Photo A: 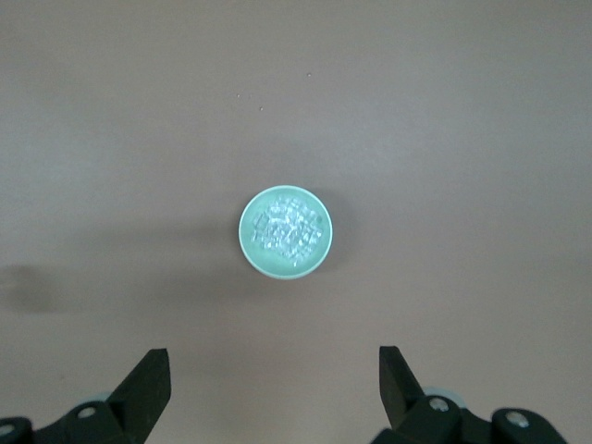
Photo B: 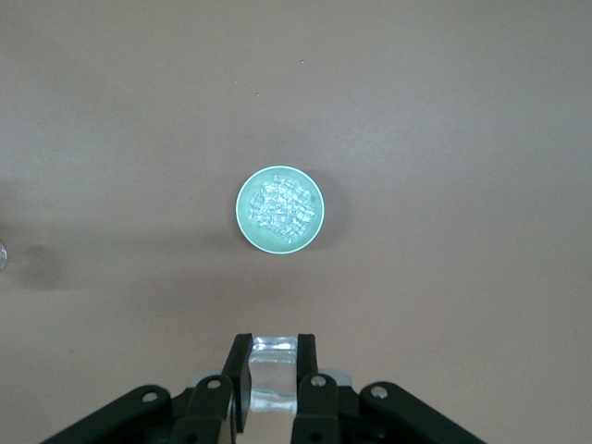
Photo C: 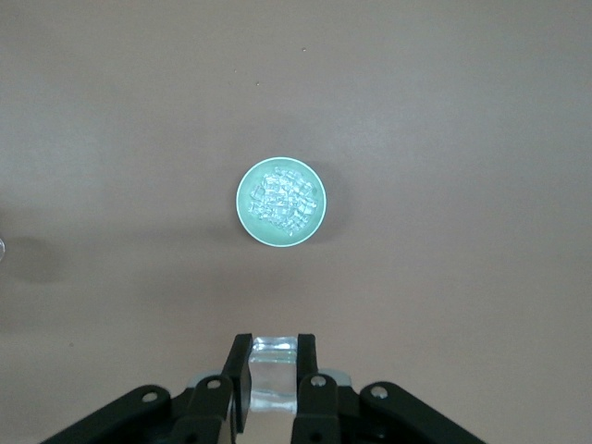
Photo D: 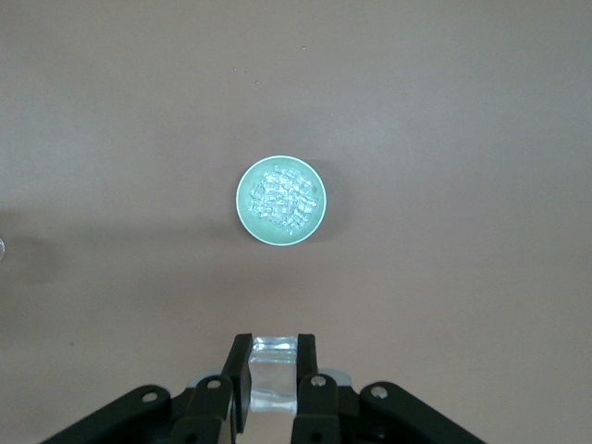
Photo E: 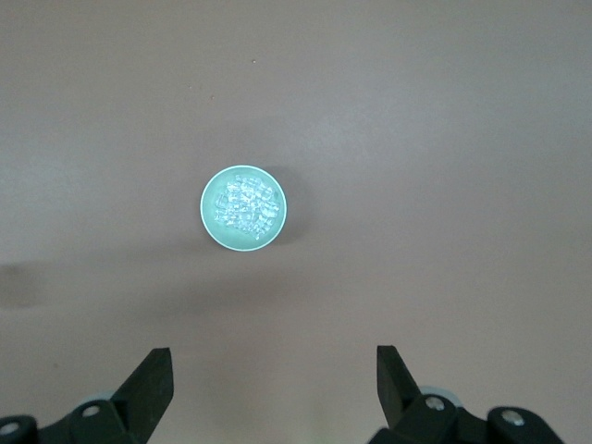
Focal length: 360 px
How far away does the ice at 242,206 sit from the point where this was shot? 58.3 cm
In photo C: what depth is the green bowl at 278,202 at 56.2 cm
